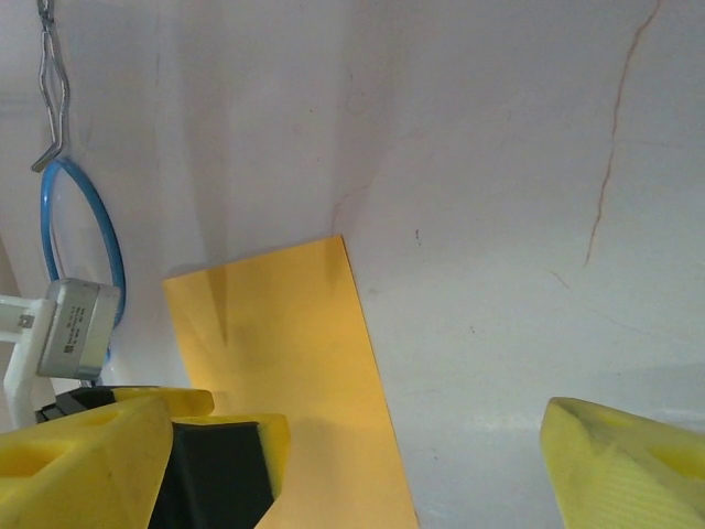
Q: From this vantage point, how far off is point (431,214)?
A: Approx. 161 mm
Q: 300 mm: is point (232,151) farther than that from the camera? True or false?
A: False
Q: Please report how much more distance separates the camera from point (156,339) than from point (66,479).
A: Approx. 297 mm
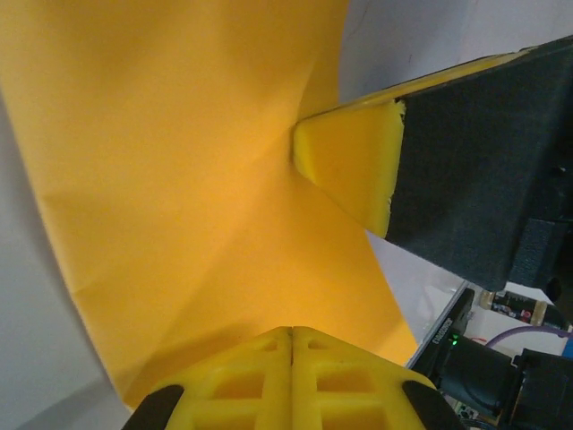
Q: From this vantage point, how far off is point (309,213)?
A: Approx. 129 mm
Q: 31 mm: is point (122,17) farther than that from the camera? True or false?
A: True
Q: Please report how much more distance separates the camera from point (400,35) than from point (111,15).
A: Approx. 81 mm
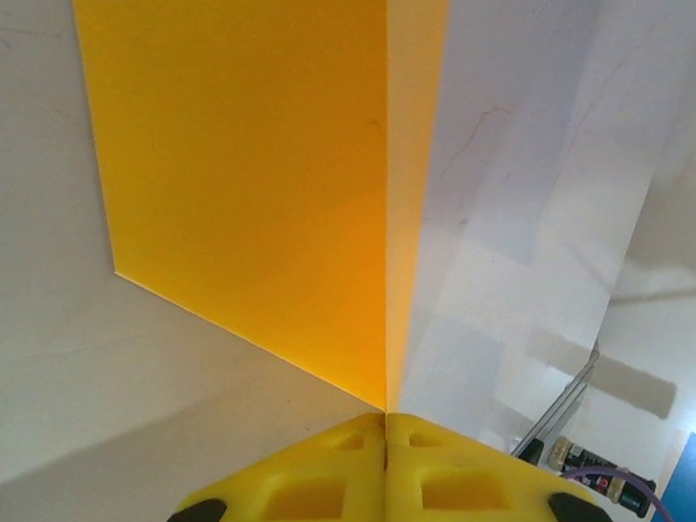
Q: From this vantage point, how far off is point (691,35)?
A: Approx. 416 mm
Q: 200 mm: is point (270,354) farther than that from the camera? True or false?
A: False
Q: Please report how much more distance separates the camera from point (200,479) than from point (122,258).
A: Approx. 41 mm
